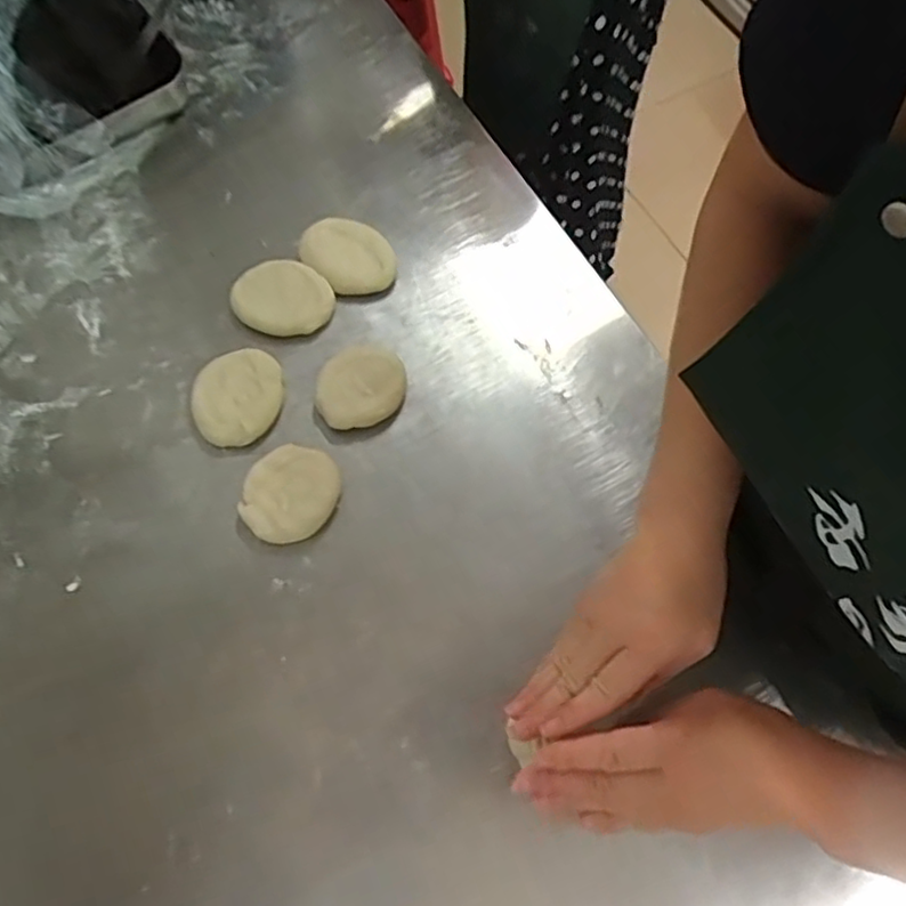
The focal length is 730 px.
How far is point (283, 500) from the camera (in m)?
0.537
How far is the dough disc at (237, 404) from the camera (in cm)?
57.4
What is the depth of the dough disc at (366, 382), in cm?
57.7
